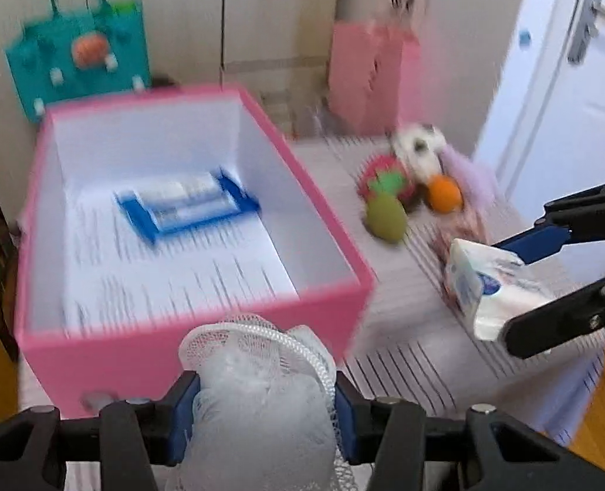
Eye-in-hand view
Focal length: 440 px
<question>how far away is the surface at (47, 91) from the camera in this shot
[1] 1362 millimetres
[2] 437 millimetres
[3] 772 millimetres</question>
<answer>3</answer>
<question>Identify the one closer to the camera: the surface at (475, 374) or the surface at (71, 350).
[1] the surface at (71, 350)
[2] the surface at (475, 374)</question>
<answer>1</answer>
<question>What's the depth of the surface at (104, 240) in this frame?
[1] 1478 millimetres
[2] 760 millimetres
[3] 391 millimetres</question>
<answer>3</answer>
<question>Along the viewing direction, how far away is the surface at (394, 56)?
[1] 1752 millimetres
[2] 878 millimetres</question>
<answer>2</answer>
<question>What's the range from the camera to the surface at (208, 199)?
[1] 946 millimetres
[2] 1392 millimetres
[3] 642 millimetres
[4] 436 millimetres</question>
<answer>4</answer>
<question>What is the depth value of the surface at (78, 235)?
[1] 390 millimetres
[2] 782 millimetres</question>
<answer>1</answer>
